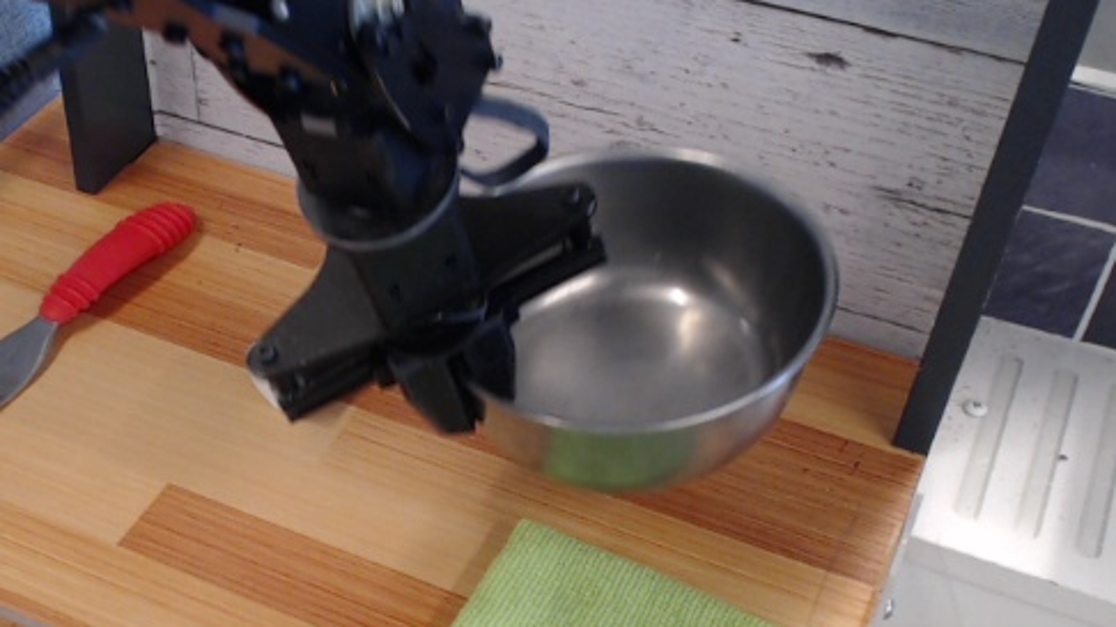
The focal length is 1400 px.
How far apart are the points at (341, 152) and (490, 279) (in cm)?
7.3
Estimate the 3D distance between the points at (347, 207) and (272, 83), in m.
0.03
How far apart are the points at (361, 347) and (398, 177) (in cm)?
8.4
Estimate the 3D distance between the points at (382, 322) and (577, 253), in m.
0.06
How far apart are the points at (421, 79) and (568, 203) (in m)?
0.08
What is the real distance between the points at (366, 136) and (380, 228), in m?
0.03
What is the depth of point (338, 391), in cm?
39.5
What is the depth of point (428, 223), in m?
0.33
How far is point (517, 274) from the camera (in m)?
0.39
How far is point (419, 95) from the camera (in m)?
0.30
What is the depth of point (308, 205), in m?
0.34
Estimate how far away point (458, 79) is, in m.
0.31
